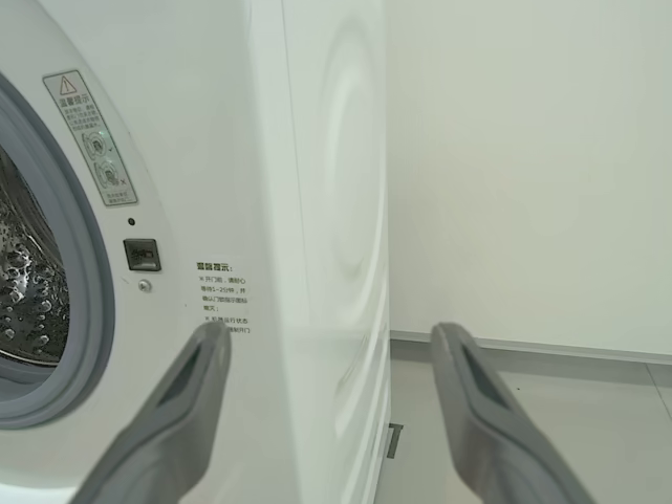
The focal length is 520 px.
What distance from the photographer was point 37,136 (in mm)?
293

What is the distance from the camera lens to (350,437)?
480 mm

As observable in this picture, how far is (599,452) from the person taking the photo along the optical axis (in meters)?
0.739

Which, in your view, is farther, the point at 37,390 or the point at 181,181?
the point at 37,390

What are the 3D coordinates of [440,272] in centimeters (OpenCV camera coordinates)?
(17.4, 3.5, 88.9)

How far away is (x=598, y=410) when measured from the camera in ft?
2.727

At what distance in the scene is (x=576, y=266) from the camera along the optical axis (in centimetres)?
83.6

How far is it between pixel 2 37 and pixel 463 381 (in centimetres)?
30.6

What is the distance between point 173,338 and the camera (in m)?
0.319

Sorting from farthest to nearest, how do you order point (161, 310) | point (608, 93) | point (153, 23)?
point (608, 93) → point (161, 310) → point (153, 23)

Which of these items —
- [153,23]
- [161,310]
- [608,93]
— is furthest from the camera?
[608,93]

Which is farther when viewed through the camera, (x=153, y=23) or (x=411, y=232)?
(x=411, y=232)

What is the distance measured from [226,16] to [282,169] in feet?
0.243

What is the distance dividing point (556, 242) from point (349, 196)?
0.509m

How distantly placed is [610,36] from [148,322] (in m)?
0.717

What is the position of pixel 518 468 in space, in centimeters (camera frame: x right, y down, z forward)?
(2.7, 3.2, 7.4)

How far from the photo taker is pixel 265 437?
0.311 meters

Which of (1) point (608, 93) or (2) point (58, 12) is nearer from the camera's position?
(2) point (58, 12)

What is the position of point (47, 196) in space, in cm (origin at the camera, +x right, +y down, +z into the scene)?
(-16.9, -3.3, 29.9)

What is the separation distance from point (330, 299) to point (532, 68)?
54.9 cm

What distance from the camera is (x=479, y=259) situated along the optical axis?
0.868 metres

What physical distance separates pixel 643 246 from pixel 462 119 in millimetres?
334

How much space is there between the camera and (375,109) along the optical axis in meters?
0.560
